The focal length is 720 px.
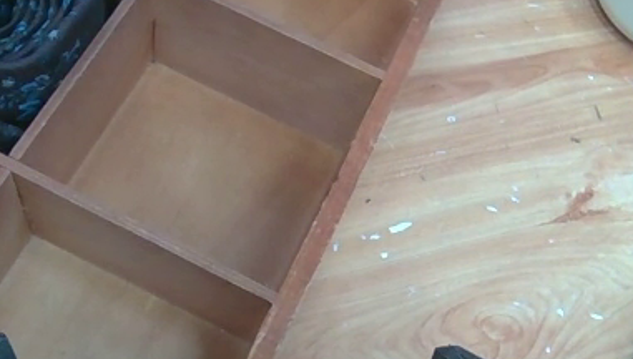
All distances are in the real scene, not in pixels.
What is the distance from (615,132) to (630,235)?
0.046 metres

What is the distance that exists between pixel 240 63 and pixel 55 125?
2.85 inches

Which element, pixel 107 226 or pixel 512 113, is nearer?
pixel 107 226

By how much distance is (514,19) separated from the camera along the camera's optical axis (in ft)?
1.083

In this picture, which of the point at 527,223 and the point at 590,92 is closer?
the point at 527,223

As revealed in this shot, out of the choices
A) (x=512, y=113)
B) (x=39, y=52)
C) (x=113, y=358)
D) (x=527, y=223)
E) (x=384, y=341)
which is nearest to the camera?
(x=39, y=52)

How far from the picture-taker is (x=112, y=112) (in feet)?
0.835

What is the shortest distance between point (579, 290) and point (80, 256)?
0.595 ft

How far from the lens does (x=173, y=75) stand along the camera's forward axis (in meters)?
0.272

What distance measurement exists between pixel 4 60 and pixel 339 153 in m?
0.124

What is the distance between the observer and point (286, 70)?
0.249m

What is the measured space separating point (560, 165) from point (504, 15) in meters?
0.072

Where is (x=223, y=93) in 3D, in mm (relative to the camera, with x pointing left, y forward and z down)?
(36, 272, -32)

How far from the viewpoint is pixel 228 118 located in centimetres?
26.9

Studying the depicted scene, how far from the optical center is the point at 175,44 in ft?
0.855

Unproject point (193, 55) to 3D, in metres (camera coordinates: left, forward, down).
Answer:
(0.045, 0.261, -0.044)

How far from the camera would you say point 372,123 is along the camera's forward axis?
228 millimetres

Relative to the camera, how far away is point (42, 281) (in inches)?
8.86

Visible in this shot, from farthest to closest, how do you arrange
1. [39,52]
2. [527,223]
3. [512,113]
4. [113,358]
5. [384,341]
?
1. [512,113]
2. [527,223]
3. [384,341]
4. [113,358]
5. [39,52]

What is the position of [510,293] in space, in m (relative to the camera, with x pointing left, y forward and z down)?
(-0.070, 0.269, 0.042)

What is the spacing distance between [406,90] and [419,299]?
88mm

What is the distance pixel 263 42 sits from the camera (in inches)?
9.54
